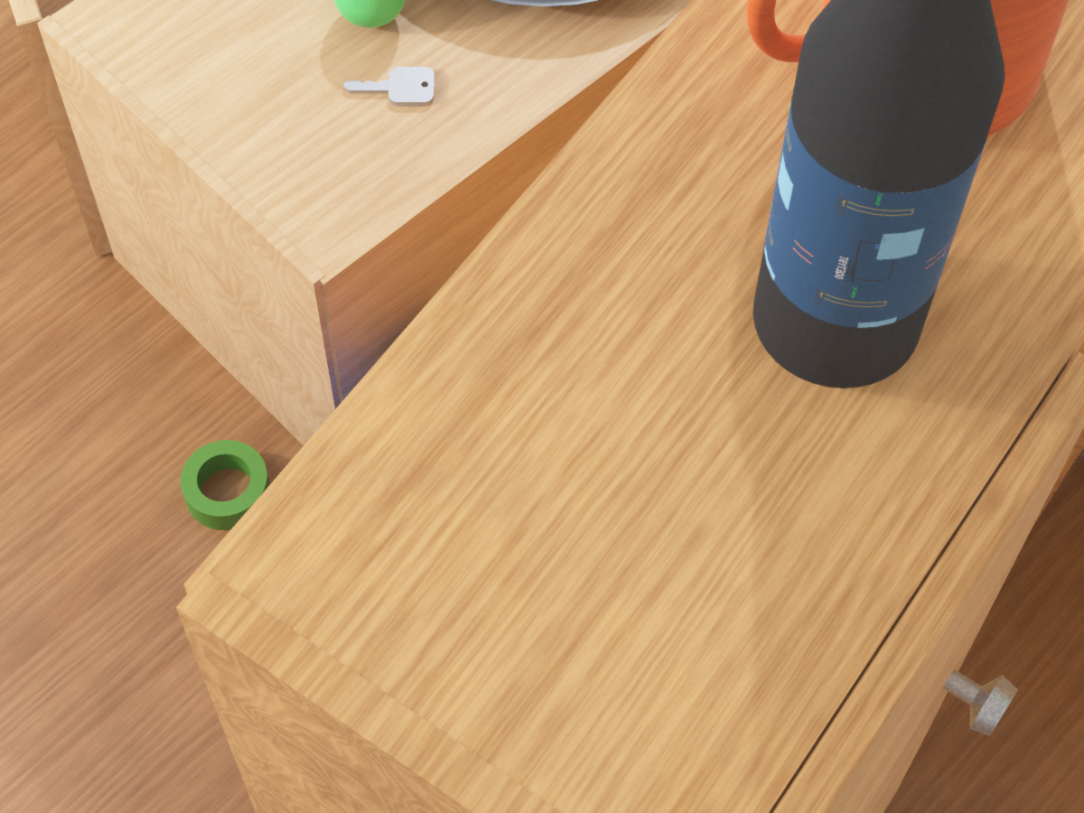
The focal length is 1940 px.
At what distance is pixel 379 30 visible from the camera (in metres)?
1.06

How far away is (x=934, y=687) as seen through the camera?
790 millimetres

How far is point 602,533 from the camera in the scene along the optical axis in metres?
0.65

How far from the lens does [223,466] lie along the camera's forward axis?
1176mm

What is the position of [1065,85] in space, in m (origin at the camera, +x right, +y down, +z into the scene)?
(0.200, -0.123, 0.742)

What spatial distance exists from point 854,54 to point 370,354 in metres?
0.55

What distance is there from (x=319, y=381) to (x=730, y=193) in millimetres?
412

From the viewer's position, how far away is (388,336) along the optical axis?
106.5 centimetres

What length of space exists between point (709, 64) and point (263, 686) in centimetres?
29.3

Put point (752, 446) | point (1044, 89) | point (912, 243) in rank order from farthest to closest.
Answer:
point (1044, 89), point (752, 446), point (912, 243)

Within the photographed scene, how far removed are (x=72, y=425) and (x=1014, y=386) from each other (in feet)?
2.26

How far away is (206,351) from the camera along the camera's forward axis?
1.22m

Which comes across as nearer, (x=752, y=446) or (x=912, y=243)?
(x=912, y=243)

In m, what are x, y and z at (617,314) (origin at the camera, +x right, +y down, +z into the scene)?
(0.027, -0.033, 0.689)

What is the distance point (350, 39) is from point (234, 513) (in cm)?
28.8

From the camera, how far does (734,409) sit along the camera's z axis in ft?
2.20

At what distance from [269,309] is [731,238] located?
416 mm

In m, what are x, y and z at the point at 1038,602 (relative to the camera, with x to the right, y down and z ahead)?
(0.292, 0.115, 1.139)

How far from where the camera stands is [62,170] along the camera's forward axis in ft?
4.23

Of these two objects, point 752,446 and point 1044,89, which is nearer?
point 752,446

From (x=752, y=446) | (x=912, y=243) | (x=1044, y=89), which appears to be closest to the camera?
(x=912, y=243)

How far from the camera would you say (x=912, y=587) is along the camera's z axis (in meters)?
0.64

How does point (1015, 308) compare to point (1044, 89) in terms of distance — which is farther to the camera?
point (1044, 89)
